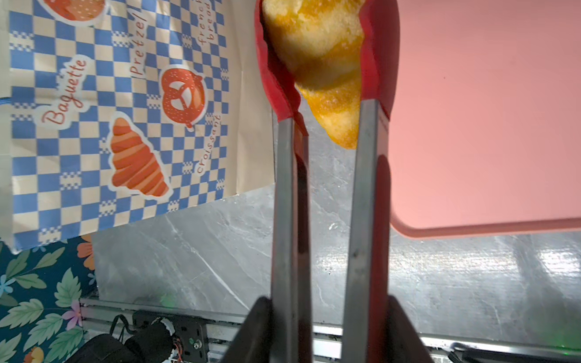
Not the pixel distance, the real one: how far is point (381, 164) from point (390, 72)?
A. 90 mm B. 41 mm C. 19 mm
B
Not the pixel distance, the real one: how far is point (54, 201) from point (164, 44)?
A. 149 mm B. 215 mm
A
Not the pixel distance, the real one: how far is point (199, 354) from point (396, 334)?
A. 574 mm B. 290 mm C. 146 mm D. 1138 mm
A
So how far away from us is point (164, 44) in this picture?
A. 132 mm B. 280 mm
B
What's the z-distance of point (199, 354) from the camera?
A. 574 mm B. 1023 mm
A
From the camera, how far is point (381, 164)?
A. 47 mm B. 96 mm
B
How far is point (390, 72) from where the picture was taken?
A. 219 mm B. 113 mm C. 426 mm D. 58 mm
B
